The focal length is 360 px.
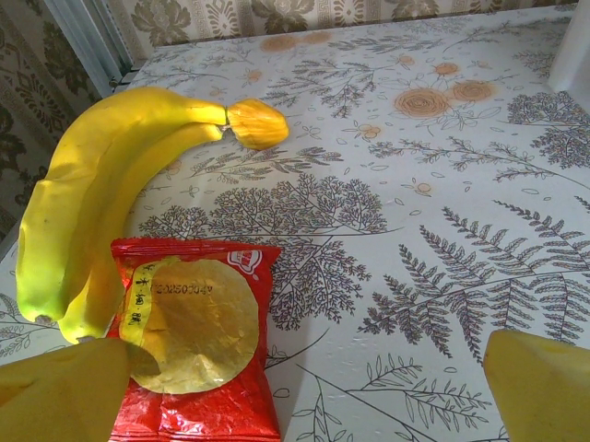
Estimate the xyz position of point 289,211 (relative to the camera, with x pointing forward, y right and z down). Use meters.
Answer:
(0.221, -0.006, -0.006)

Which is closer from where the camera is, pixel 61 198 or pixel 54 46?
pixel 61 198

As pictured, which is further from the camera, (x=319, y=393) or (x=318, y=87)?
(x=318, y=87)

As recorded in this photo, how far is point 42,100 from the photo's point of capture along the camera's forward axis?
352 mm

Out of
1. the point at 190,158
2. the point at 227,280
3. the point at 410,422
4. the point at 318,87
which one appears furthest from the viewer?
the point at 318,87

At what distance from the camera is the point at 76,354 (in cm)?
8.1

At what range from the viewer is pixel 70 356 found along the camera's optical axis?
0.261 feet

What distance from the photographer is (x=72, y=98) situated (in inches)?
15.36

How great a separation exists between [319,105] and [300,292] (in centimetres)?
17.1

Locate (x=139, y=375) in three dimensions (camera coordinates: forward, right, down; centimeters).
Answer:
(13.3, -5.9, 5.8)

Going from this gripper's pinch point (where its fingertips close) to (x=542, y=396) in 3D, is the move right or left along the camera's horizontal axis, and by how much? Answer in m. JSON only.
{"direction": "right", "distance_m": 0.048}

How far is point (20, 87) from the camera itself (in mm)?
330

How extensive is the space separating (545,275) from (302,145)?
16.8 cm

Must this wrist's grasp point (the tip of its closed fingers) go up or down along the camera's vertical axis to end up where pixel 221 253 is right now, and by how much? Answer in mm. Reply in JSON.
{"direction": "up", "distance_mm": 19}

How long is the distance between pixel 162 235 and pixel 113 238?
0.102 ft

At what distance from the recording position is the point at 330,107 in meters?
0.29

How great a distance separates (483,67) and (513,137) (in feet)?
0.31

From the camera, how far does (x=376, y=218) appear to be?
0.21 meters

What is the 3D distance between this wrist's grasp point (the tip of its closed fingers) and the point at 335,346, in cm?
7.4

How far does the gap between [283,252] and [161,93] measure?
0.13m

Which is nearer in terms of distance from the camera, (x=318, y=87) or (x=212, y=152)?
(x=212, y=152)

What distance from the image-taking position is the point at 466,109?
0.26 metres

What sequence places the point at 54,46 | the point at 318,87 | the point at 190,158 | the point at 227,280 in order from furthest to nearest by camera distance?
the point at 54,46
the point at 318,87
the point at 190,158
the point at 227,280

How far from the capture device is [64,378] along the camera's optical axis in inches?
2.82

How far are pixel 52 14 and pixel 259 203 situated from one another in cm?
33.5

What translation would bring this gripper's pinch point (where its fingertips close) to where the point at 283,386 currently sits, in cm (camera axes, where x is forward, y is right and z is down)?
(6.1, -0.8, 3.7)

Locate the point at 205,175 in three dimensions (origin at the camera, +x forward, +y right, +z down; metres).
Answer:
(0.253, -0.066, -0.033)
